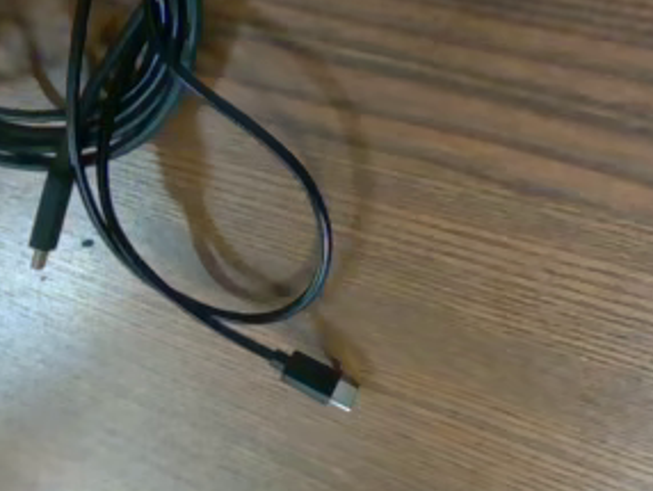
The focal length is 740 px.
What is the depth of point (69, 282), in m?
0.267
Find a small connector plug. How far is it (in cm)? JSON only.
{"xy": [311, 375], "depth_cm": 22.1}
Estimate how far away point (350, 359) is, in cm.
22.1
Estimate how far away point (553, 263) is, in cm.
18.3
